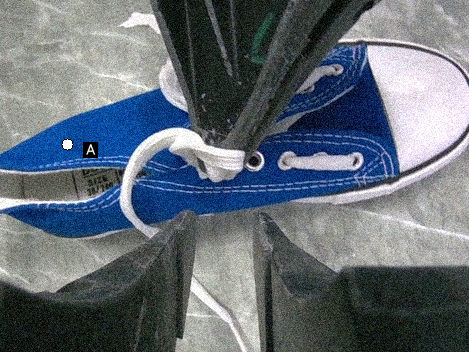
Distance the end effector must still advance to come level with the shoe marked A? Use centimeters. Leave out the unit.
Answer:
5.0
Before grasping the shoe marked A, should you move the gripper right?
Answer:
No
